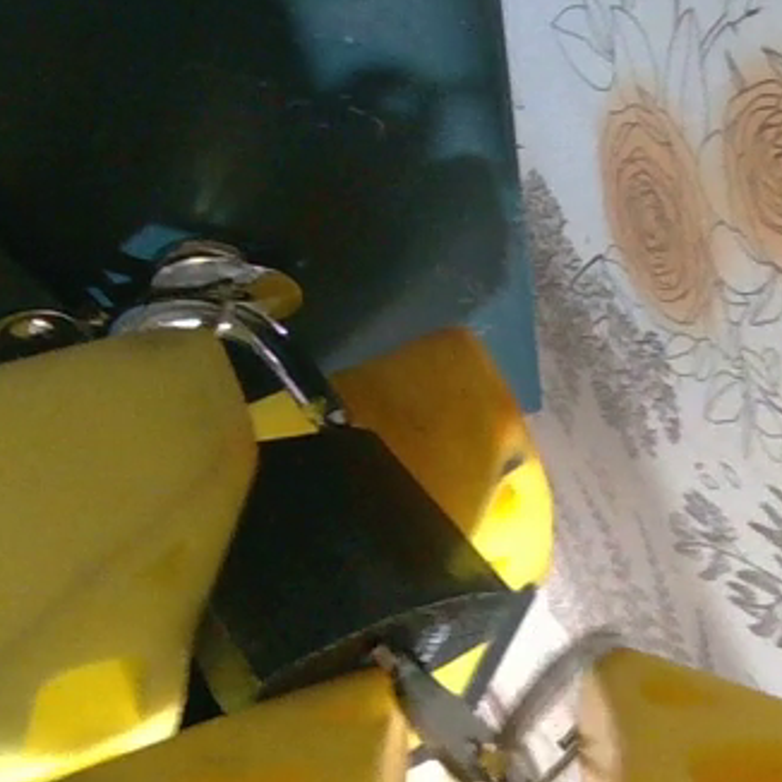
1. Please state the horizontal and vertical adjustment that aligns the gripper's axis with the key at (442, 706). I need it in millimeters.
left: 5 and down: 0
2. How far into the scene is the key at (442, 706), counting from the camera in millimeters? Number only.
92
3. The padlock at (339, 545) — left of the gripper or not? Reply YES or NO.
YES
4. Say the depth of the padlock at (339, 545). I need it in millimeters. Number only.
90
